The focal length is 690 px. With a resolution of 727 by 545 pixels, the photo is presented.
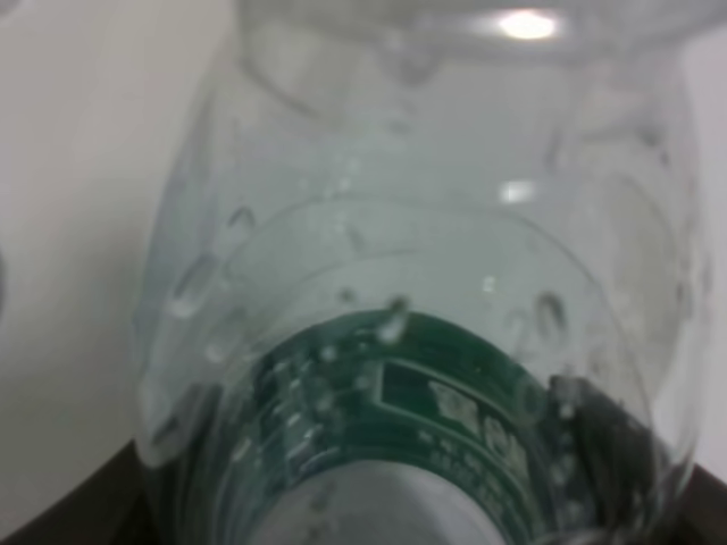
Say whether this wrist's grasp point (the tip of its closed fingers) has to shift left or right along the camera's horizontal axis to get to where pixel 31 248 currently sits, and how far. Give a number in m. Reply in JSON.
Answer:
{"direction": "left", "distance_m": 0.098}

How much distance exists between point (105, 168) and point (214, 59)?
0.07 m

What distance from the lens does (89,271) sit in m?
0.20

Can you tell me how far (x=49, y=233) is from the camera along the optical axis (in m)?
0.20

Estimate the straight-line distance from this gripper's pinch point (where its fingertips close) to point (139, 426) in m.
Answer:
0.08

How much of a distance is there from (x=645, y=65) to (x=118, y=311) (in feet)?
0.79

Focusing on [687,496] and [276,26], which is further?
[276,26]

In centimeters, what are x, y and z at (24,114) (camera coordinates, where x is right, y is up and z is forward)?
(-11.3, 5.3, 23.1)

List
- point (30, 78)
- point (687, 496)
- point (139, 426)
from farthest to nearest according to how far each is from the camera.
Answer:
1. point (30, 78)
2. point (139, 426)
3. point (687, 496)

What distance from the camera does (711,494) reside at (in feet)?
0.27

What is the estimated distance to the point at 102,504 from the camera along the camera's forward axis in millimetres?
82

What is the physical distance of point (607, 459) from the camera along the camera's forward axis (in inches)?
3.75

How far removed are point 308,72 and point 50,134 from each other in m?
0.10

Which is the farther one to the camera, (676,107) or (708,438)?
(676,107)

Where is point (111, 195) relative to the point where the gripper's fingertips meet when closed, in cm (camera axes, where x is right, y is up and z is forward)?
(-8.1, 5.4, 9.5)

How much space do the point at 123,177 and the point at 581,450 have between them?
0.17 meters

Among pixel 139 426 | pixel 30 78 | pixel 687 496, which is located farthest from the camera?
pixel 30 78

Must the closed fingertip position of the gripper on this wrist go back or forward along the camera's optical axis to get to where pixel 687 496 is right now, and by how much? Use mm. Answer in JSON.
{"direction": "back", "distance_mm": 38}

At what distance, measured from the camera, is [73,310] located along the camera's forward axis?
0.19 m

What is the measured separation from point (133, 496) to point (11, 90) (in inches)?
7.89

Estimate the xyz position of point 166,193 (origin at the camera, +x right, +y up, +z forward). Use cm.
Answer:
(-6.6, 2.6, 22.8)

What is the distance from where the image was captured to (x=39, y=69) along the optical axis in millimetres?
246

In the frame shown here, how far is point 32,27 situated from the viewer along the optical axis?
0.853 ft

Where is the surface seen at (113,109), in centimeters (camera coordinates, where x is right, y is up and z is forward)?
(-8.7, 5.6, 23.9)

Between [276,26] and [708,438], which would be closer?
[708,438]

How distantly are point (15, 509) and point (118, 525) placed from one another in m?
0.10

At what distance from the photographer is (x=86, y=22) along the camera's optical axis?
26.6cm
